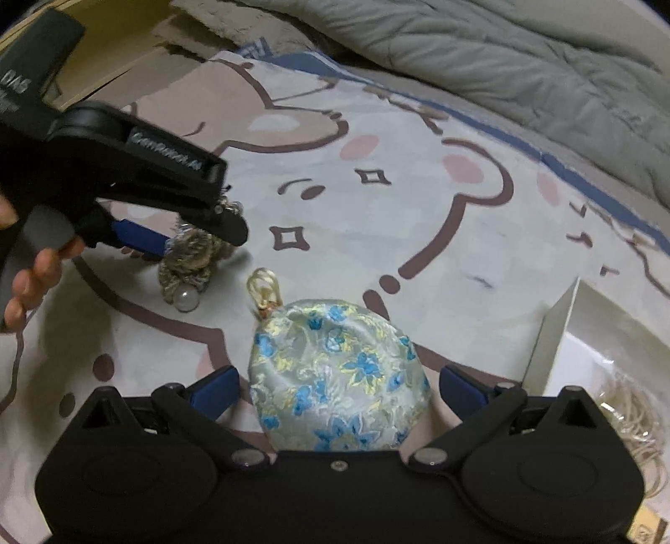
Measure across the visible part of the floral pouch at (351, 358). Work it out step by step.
Real size: about 8.4 cm
Edge pixels: (250, 360), (417, 357)
Size in the image = sqrt((417 - 250)^2 + (360 - 357)^2) = 167 px
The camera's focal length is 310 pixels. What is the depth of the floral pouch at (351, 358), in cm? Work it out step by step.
Depth = focal length * real size / size in the image = 310 * 8.4 / 167 = 15.6 cm
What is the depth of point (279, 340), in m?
0.149
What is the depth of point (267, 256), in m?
0.220
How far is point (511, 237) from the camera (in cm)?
23.7
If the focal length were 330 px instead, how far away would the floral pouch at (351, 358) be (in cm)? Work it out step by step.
Depth = focal length * real size / size in the image = 330 * 8.4 / 167 = 16.6 cm
